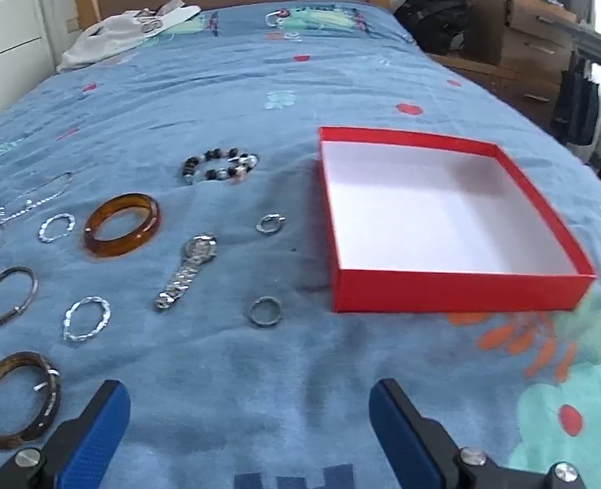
From where this photo was taken, how far away is pixel (307, 24)? I need it in m. Format: JSON
Answer: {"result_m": 1.172}
From where this photo was taken, how far away is pixel (22, 26)? I need it in m. Format: JSON
Answer: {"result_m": 1.189}
From where this photo was taken, how far away is pixel (414, 443)? I need it in m. Format: JSON
Answer: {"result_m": 0.078}
From where this photo was taken, how far away is pixel (283, 312)? I need it in m. Format: JSON
Answer: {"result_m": 0.226}
From where this photo was taken, how far away is pixel (21, 92)? I need it in m. Format: JSON
Answer: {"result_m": 1.272}
From where this photo was taken, how far away is pixel (268, 175)? I need it in m. Format: JSON
Answer: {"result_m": 0.343}
Camera distance of pixel (352, 476)? I need it in m. Format: JSON
Answer: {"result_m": 0.151}
